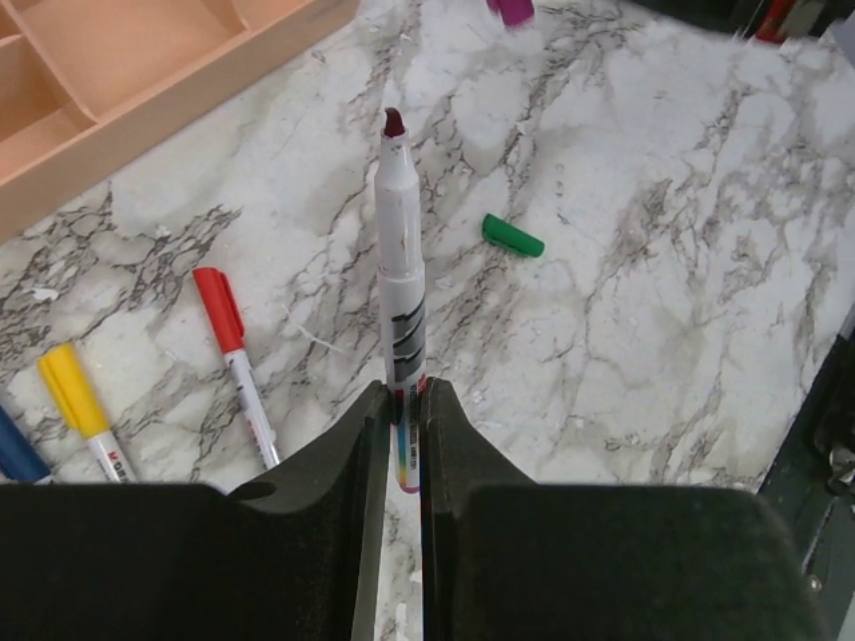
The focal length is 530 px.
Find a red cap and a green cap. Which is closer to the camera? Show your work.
Red cap: at (211, 283), depth ≈ 24.3 cm
Green cap: at (500, 234), depth ≈ 31.1 cm
Comparison: 24.3 < 31.1
Closer: red cap
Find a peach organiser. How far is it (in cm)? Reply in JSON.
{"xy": [104, 76], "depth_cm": 22.3}
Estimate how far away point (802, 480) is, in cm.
40.0
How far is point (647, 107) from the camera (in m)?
0.39
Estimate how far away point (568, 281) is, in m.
0.34
